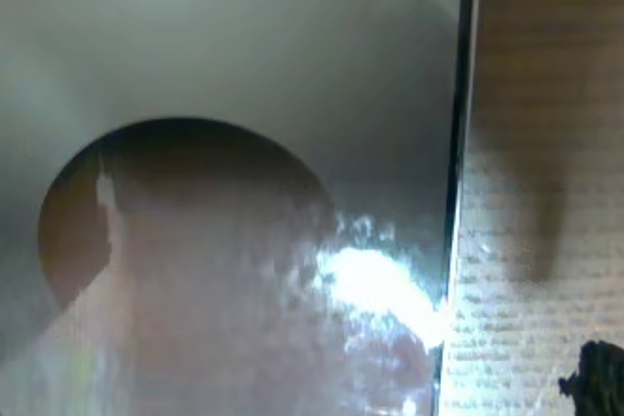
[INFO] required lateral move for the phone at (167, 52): left
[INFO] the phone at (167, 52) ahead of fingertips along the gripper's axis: 0.7 cm
